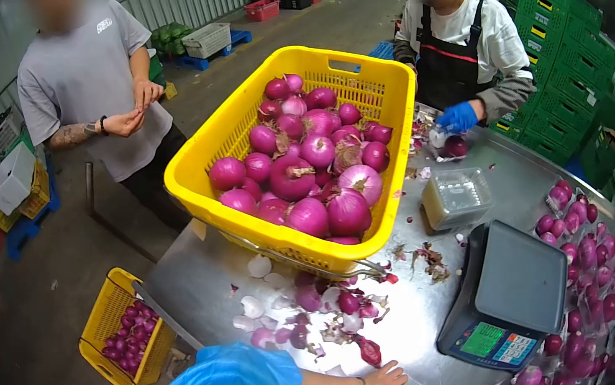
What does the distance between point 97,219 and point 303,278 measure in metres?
0.78

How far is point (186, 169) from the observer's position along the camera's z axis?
48.2 centimetres

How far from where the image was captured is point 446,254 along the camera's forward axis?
633 mm

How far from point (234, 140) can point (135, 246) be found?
595 millimetres

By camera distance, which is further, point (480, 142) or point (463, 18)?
point (480, 142)

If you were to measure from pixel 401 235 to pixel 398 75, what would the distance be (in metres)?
0.45

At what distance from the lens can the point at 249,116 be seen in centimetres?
67.3

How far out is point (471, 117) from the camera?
644 mm

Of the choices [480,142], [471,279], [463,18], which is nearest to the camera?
[471,279]

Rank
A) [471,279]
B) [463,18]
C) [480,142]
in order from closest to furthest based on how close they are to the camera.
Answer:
1. [471,279]
2. [463,18]
3. [480,142]

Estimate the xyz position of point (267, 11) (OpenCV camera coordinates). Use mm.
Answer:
(-747, -3641, 4216)

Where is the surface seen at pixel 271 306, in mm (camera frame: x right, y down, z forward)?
(-83, 275, 572)

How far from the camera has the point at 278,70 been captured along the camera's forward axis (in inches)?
28.04

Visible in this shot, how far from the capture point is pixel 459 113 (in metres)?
0.65

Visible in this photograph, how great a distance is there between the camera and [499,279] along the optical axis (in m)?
0.46

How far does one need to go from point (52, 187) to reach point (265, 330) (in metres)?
2.79

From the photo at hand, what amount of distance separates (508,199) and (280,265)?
819 millimetres

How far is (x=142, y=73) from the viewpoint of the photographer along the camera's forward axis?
2.241 ft

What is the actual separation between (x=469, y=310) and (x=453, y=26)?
33.40 inches

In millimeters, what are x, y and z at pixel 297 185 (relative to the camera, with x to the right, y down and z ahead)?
(-23, -17, 601)

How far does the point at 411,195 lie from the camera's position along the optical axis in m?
0.75

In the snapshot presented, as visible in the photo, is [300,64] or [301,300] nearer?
[301,300]
